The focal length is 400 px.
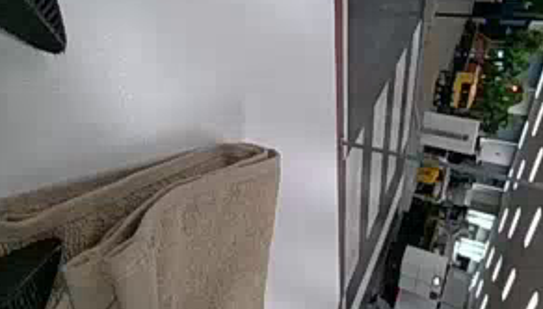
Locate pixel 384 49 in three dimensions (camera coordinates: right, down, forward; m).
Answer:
(1.140, -1.084, 4.248)

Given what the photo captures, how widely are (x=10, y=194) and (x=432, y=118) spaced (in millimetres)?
7550

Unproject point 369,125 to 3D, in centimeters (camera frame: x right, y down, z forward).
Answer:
(99.9, -30.5, 433.3)

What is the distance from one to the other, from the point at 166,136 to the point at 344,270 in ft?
16.186

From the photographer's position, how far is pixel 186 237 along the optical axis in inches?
9.25

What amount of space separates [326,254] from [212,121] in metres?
0.431

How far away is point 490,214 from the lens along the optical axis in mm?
10509

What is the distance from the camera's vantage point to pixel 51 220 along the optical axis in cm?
16.7

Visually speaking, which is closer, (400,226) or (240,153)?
(240,153)

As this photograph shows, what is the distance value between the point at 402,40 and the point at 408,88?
110.5 cm

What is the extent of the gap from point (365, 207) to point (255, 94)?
498.5 cm

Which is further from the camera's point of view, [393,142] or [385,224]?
[385,224]

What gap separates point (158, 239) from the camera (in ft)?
0.673

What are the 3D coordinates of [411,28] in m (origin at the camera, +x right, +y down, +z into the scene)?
(1.769, -1.607, 5.292)

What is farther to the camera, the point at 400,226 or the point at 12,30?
the point at 400,226

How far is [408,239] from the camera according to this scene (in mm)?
8814

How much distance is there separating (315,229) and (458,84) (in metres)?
8.809

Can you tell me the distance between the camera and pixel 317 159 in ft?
1.698

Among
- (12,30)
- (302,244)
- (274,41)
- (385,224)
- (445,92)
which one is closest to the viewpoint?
(12,30)

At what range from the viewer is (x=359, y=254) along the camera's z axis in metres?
5.467

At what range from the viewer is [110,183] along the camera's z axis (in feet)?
0.655

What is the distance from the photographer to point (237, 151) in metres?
0.285

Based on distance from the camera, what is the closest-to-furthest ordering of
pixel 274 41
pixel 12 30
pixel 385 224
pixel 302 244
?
1. pixel 12 30
2. pixel 274 41
3. pixel 302 244
4. pixel 385 224
